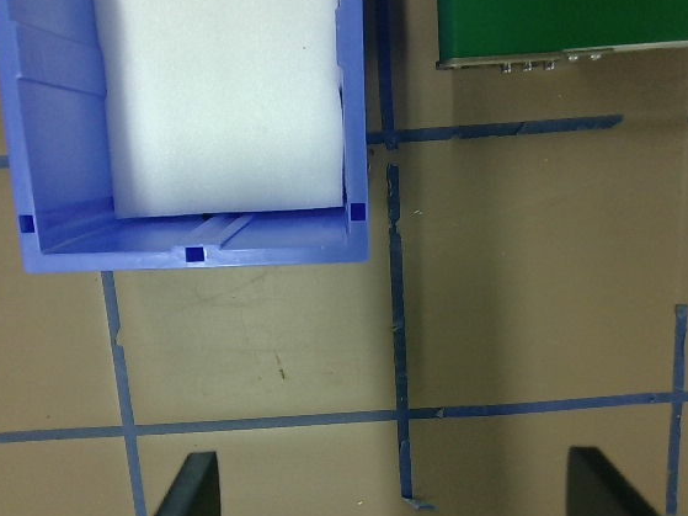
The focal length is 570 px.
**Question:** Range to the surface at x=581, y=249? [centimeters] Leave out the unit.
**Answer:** 45

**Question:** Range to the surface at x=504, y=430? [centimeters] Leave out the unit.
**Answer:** 49

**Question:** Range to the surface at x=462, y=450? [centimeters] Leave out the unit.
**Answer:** 49

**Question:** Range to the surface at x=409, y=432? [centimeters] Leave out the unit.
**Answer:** 49

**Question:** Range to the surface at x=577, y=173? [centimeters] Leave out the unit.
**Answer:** 44

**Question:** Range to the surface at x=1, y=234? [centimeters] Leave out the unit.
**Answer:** 46

